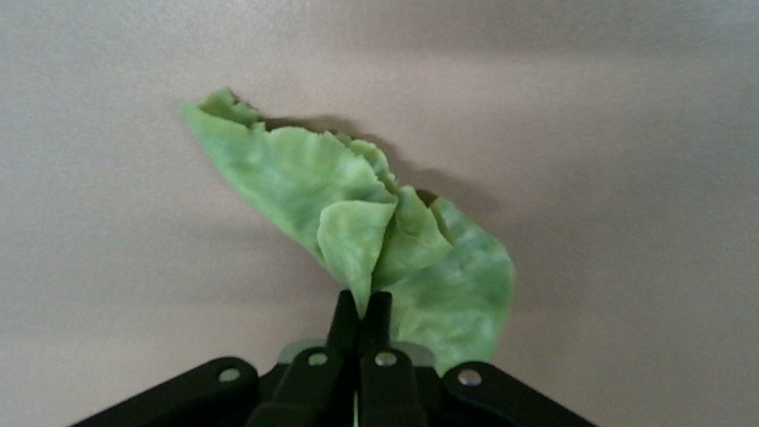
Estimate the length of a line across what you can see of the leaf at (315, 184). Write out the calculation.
True size: about 12.4 cm
Opposite edges: (208, 98), (500, 333)
Size in pixels = sqrt((500 - 208)^2 + (333 - 98)^2) = 375 px
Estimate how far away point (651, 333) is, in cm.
18.1
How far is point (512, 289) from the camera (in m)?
0.178
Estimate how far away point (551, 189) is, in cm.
16.6
